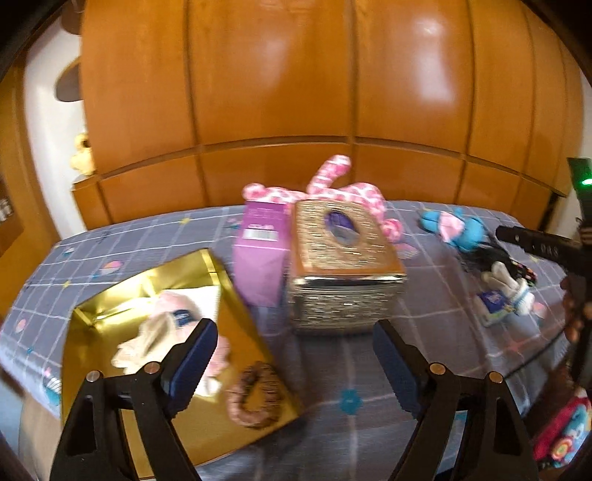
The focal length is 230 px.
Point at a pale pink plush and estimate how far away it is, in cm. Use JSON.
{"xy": [365, 194], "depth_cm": 34.6}
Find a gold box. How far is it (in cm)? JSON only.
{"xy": [344, 284], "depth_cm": 20.5}
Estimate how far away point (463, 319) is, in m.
0.266
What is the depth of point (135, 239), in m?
0.469
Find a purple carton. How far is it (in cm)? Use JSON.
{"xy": [262, 246], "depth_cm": 24.8}
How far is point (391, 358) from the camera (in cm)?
7.9
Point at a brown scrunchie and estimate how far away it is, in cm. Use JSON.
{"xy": [262, 418], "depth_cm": 18.0}
